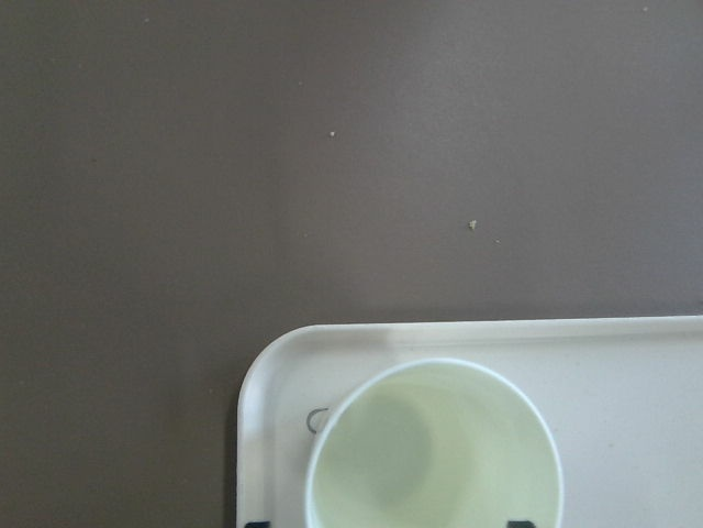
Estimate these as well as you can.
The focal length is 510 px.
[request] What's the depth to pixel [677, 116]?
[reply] ~287 mm.
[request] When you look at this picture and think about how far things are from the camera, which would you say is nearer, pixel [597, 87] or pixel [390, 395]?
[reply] Pixel [390, 395].
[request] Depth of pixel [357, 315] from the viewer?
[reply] ~237 mm.
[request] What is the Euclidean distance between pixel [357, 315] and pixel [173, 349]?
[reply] ~83 mm.
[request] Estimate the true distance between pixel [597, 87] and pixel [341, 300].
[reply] ~187 mm.
